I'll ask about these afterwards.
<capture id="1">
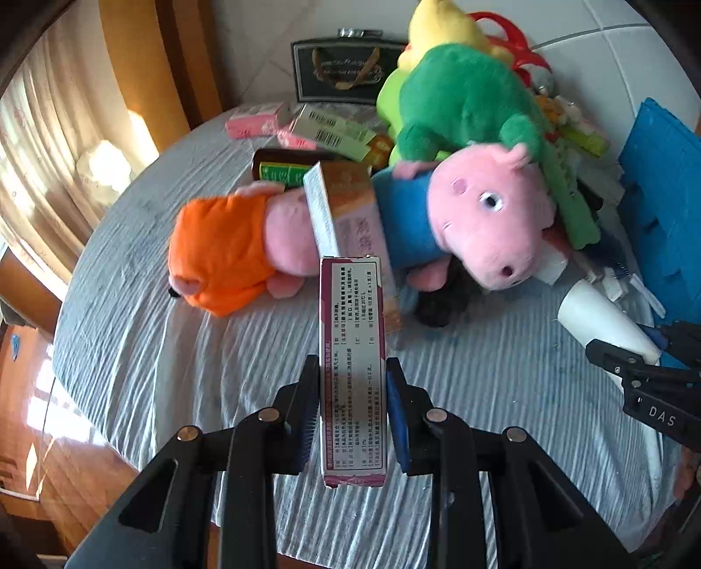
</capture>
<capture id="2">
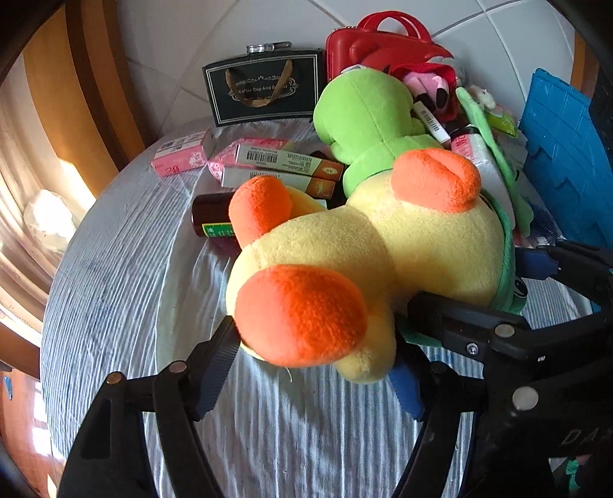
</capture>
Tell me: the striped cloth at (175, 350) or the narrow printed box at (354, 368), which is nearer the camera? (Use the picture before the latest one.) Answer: narrow printed box
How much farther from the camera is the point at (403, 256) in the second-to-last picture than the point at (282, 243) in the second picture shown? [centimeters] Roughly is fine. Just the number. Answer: 11
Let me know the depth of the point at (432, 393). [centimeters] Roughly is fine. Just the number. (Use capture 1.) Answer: 22
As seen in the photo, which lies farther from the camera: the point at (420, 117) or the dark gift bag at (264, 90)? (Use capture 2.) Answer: dark gift bag at (264, 90)
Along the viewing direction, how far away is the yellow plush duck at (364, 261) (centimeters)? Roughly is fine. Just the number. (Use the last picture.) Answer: 10
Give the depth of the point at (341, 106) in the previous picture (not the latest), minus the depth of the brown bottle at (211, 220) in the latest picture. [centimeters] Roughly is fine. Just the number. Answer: 30
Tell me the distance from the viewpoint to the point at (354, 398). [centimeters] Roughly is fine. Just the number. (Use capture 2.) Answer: 19
